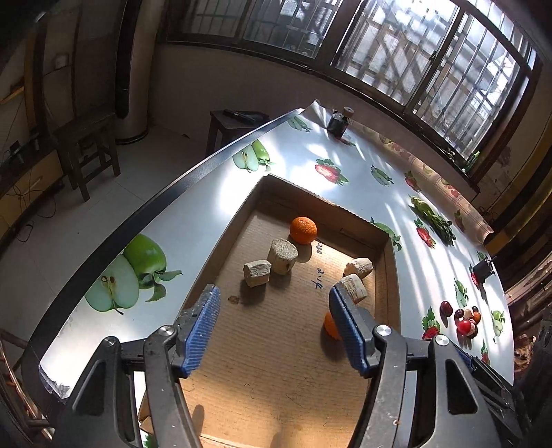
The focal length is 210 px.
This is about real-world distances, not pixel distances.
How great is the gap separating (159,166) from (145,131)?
0.554 metres

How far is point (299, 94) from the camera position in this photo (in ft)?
3.602

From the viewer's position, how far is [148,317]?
15.3 centimetres

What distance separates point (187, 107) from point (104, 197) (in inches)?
36.83

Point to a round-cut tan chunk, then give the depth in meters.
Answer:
(283, 255), 0.213 meters

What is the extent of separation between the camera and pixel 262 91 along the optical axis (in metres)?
1.153

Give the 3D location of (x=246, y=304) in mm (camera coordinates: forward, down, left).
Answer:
(195, 70, 28)

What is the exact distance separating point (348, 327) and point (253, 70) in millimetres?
1469

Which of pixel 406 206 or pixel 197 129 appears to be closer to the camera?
pixel 406 206

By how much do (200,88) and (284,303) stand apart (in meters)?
1.635

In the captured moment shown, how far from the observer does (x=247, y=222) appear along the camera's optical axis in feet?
0.851

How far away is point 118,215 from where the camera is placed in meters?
0.982

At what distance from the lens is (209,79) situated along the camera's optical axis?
1170 millimetres

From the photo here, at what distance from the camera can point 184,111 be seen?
1406 mm

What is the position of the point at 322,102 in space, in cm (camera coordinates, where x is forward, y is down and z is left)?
(108.8, -78.5, -28.2)

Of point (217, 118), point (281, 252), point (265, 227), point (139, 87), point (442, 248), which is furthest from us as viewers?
point (139, 87)

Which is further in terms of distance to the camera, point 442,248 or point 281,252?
point 442,248

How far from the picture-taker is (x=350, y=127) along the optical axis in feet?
2.013
